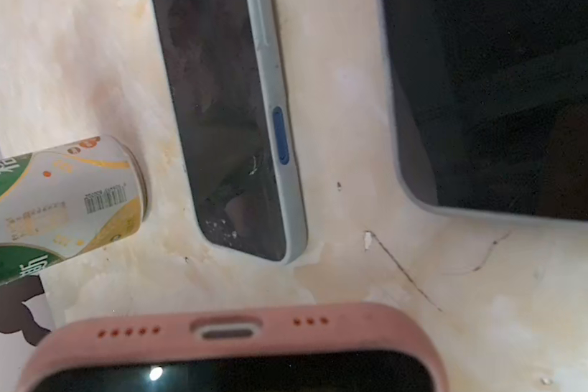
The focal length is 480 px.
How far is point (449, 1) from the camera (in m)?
0.123
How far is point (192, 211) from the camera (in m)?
0.273
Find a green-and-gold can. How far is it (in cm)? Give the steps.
Pixel: (24, 211)
Edge pixels: (24, 155), (55, 262)
Size in the image = √((55 - 24)² + (262 - 155)²) = 111 px
True size ≈ 6.1 cm
Depth = focal length · true size / size in the image = 480 · 6.1 / 111 = 26.4 cm
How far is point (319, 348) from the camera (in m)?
0.075
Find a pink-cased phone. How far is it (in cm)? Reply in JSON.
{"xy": [291, 331], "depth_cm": 7.7}
